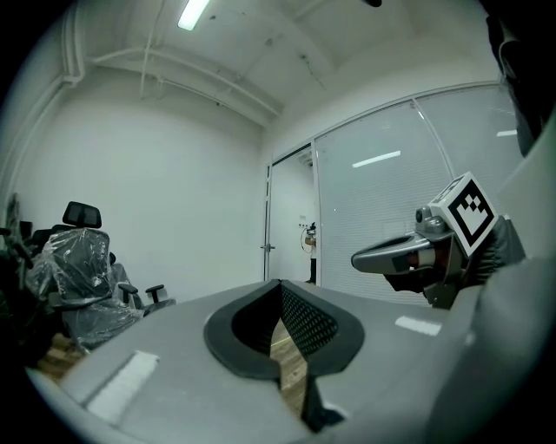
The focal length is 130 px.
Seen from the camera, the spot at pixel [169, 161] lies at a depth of 49.5 in.
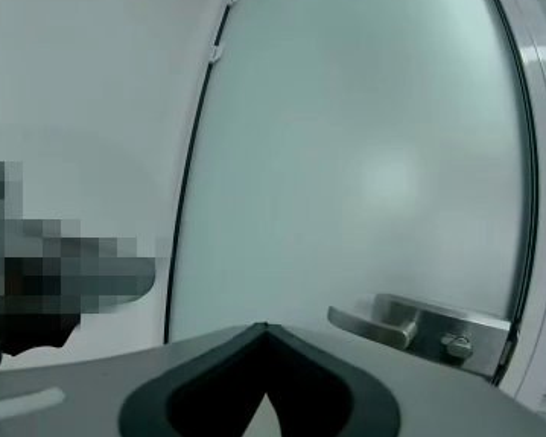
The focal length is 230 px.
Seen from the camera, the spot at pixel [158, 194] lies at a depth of 31.6 in.
